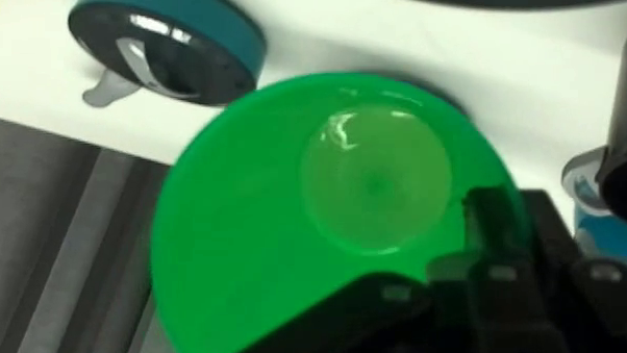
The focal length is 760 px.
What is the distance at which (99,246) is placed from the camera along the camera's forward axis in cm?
116.4

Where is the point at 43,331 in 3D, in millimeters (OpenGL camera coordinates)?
(-388, -223, -1144)

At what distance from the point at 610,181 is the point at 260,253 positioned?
7.35 inches

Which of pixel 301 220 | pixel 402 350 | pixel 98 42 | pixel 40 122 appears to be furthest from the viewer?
pixel 40 122

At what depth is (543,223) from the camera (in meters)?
0.15

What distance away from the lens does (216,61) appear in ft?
1.40

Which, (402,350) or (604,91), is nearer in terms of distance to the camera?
(402,350)

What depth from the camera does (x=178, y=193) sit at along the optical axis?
0.621 feet

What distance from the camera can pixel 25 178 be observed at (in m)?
1.20

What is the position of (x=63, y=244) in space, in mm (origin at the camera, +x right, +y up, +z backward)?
(-369, -99, -1165)

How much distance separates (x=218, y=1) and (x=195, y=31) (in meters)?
0.02

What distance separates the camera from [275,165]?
0.650 feet

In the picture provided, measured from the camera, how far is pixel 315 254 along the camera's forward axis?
20.4 cm

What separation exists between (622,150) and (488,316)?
0.19m

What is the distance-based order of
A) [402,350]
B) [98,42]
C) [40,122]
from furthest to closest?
[40,122] → [98,42] → [402,350]

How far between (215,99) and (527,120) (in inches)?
7.48

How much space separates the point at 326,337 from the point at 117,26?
1.138ft

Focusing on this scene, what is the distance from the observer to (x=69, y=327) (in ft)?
3.78

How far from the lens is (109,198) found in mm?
1172

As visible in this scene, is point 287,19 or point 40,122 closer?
point 287,19

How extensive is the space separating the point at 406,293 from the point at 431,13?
28.0 centimetres

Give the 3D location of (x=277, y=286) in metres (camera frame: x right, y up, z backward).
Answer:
(-0.009, -0.028, -0.199)
